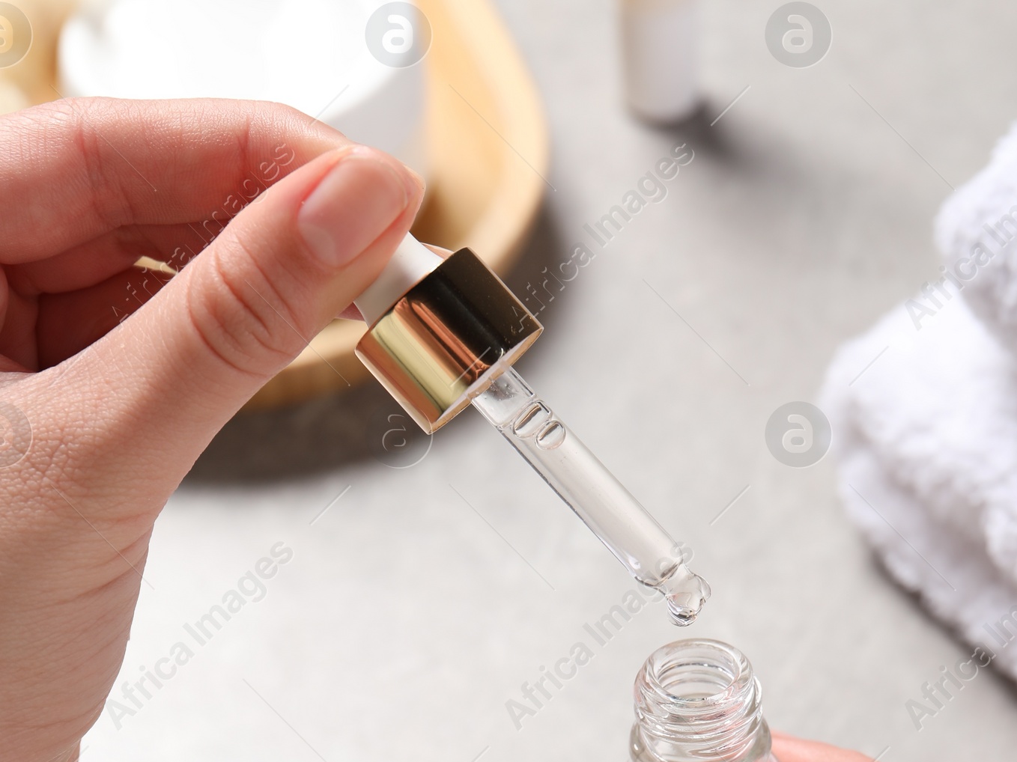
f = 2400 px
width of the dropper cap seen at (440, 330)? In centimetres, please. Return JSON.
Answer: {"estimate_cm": 2.0}
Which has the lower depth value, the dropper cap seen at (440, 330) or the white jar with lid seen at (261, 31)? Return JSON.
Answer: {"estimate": "dropper cap"}
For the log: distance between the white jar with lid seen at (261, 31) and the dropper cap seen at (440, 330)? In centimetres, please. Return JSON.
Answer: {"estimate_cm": 15.7}
